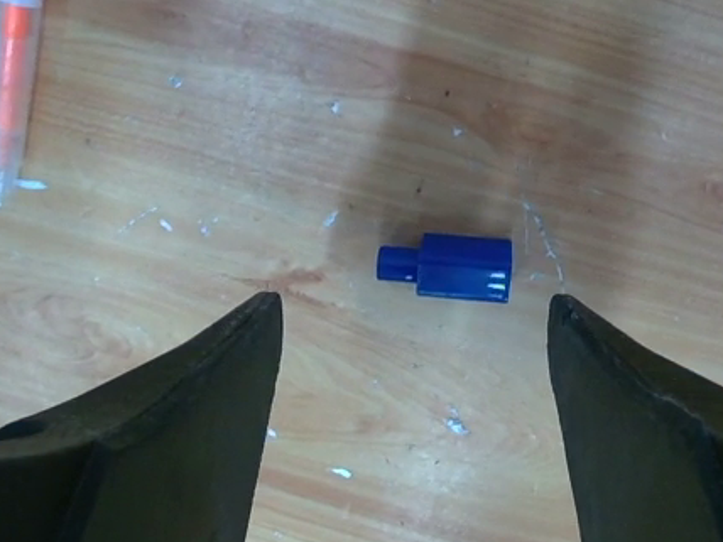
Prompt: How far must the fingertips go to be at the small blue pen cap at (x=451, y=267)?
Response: I estimate 20 millimeters.

